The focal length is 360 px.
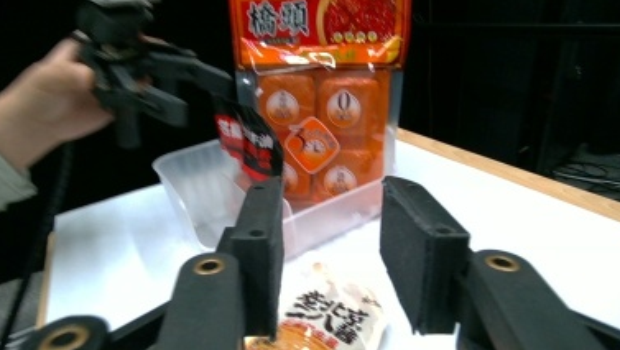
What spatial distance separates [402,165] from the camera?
1.688 feet

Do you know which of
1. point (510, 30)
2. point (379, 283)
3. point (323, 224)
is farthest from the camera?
point (510, 30)

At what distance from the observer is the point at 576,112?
1577 millimetres

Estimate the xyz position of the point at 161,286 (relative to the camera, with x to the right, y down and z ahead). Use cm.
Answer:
(-14.1, 10.7, 33.3)

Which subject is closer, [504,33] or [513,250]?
[513,250]

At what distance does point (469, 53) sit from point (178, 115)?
148.7 cm

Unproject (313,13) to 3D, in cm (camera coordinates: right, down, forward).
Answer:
(0.3, -16.3, 36.3)

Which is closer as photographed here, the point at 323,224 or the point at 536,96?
the point at 323,224

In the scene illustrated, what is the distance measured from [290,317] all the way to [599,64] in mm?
1851

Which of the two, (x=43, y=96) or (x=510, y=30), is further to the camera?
(x=510, y=30)

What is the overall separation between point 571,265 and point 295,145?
0.920 feet

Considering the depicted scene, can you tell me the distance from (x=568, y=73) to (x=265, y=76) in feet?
4.54

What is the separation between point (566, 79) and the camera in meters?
1.33

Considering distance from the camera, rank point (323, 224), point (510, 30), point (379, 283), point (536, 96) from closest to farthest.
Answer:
point (379, 283), point (323, 224), point (510, 30), point (536, 96)

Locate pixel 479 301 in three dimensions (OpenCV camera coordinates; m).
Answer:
(0.031, 0.023, 0.064)

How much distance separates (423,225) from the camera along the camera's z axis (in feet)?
0.25

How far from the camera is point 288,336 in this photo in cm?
25.0

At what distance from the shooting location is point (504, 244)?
34.2 cm

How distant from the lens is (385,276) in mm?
319

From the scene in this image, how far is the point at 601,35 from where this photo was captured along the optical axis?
2.965ft

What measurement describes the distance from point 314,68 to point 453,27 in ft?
3.47

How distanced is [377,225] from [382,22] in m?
0.21

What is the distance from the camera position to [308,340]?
9.61 inches
